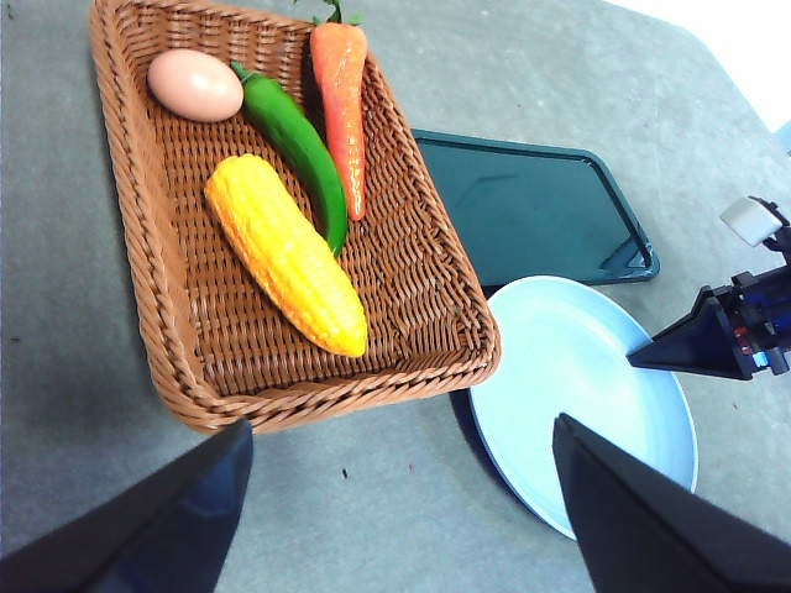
**Poking the carrot so it drifts away from the egg near (190,80): right or left side, as the camera sees it? Return JSON.**
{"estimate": "left"}

**A point further along the ray from the carrot past the egg near (190,80) lies on which side of the egg near (190,80), right or left? Return JSON.**
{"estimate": "left"}

**Does the right half of the photo contain more or less of the plate near (570,339) than the left half? Return JSON.**
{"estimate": "more"}

**As seen from the camera, a string stretched from the corn to the gripper would run in which direction, left or right? Return JSON.**
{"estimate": "right"}

**Taking min over x of the image's centre point and the basket near (229,358), which would be picked, the centre or the object? Return JSON.**
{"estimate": "the object"}

**Suppose a check flags an error unless the corn sits right of the gripper from the camera's view. Would the check pass? Return JSON.**
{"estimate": "no"}

